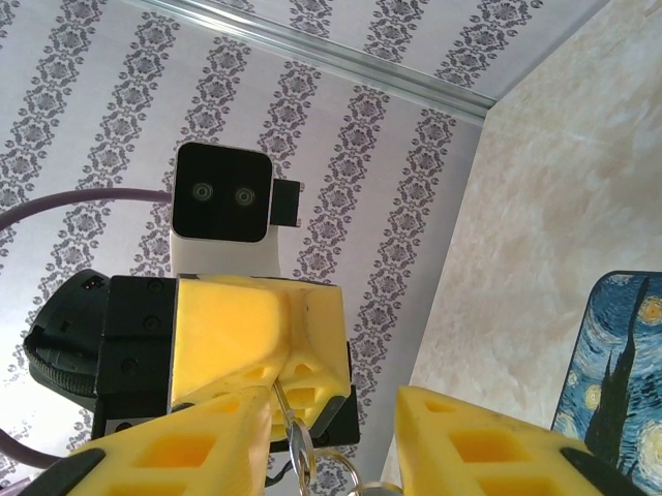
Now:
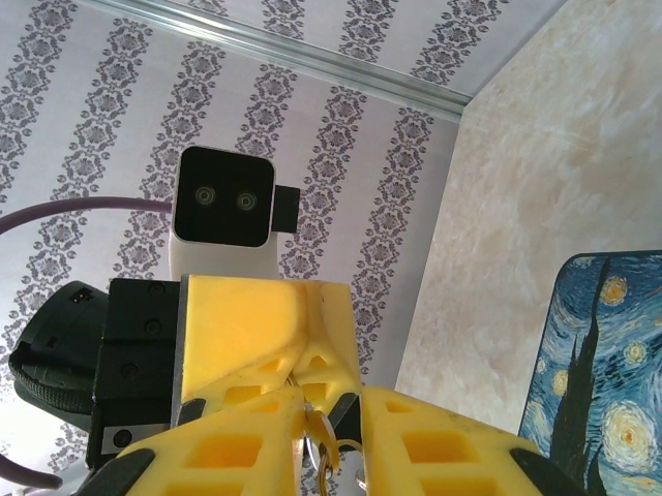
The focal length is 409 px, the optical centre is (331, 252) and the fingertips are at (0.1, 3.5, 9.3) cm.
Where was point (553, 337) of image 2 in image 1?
[586, 351]
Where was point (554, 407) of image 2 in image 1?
[586, 421]
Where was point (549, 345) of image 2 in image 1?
[581, 359]
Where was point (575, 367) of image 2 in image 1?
[609, 383]
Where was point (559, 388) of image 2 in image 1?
[591, 401]
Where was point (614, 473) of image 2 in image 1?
[650, 490]
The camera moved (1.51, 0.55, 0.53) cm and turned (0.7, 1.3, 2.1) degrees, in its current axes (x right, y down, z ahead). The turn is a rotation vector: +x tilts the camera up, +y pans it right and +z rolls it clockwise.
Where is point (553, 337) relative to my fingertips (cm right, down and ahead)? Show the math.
Match in image 1: (586, 351)
Lens distortion: small
Corrected for the turn = (586, 351) rotated by (-0.7, -1.3, -2.1) degrees = (577, 346)
Shift in x = 577 - 553 = 24 px
Pixels from centre = 577 - 331 = 246 px
Depth = (focal length × move right - pixels from centre × move ahead) / shift = (409 × 1.51 - 246 × 0.53) / 24 = (617.59 - 130.38) / 24 = 487.21 / 24 = 20.3 cm
Right of the camera ≈ 11.2 cm
Down from the camera ≈ 4.3 cm
From the fingertips = (right, down, depth) - fingertips = (11.2, 4.3, 20.3) - (0.1, 3.5, 9.3) = (11.1, 0.8, 11.0) cm
If I closed now, would that point be between the fingertips? no
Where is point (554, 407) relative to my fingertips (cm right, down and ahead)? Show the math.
Match in image 1: (586, 421)
Lens distortion: small
Corrected for the turn = (586, 421) rotated by (-0.7, -1.3, -2.1) degrees = (581, 415)
Shift in x = 581 - 554 = 27 px
Pixels from centre = 581 - 331 = 250 px
Depth = (focal length × move right - pixels from centre × move ahead) / shift = (409 × 1.51 - 250 × 0.53) / 27 = (617.59 - 132.5) / 27 = 485.09 / 27 = 18.0 cm
Right of the camera ≈ 10.0 cm
Down from the camera ≈ 6.9 cm
From the fingertips = (right, down, depth) - fingertips = (10.0, 6.9, 18.0) - (0.1, 3.5, 9.3) = (9.9, 3.4, 8.7) cm
If I closed now, would that point be between the fingertips? no
